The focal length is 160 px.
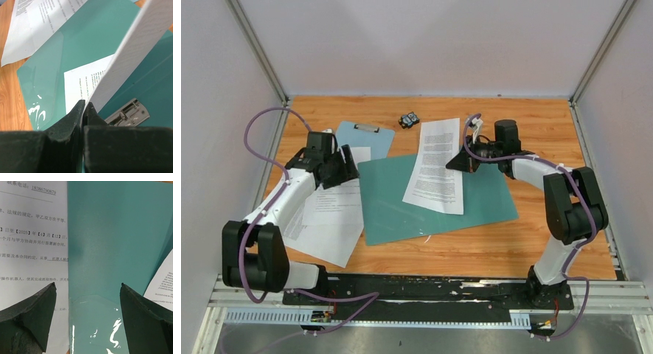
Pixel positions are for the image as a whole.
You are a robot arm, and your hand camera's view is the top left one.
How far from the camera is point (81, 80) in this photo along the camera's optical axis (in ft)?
0.974

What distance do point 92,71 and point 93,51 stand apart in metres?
0.045

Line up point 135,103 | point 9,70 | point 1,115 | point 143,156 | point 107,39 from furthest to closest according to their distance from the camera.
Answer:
point 9,70, point 1,115, point 107,39, point 135,103, point 143,156

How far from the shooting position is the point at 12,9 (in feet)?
1.796

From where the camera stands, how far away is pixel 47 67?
1.176 ft

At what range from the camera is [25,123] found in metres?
0.342

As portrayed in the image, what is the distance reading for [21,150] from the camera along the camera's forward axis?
0.104 feet

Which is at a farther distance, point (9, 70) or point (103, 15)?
point (9, 70)

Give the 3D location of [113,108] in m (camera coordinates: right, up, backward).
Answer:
(0.043, -0.036, -0.248)

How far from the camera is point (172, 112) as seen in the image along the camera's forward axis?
0.203 metres

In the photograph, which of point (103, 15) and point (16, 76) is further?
point (16, 76)

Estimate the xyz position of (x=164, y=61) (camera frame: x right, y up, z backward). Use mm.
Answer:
(118, 37, -228)

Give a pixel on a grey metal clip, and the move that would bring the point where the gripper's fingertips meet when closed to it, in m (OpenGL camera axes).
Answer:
[128,112], offset (0.064, -0.023, -0.084)

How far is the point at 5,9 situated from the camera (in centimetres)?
58.1

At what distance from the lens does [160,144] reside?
31 millimetres

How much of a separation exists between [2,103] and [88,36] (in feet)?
0.920

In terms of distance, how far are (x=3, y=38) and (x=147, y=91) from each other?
49.5cm
